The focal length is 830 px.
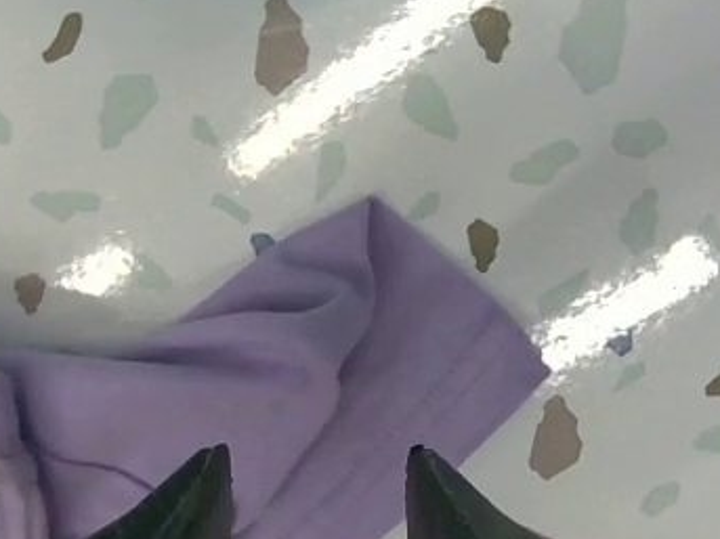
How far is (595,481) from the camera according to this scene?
0.700 ft

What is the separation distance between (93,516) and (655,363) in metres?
0.154

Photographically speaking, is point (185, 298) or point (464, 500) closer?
point (464, 500)

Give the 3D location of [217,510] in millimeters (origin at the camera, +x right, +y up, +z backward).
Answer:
(-22, -38, -125)

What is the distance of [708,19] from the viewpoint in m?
0.194

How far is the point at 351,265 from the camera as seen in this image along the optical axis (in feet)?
0.672

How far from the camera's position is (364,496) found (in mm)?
218

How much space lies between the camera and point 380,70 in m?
0.202

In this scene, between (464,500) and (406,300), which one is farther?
(406,300)

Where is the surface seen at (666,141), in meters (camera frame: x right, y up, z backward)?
(0.071, 0.029, -0.199)

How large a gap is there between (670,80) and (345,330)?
9.4cm

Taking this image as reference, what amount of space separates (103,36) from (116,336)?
75 mm

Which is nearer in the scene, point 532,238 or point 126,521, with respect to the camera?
point 126,521

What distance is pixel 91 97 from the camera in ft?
0.684

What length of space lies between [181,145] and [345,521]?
10.8 cm

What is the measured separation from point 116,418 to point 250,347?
0.042 m

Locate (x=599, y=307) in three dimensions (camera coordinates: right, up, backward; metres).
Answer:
(0.059, -0.010, -0.206)

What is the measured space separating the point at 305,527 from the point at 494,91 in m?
0.123

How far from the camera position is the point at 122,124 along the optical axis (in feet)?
0.685

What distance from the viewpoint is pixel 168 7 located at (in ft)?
0.667

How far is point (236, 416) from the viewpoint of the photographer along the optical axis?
0.665 feet
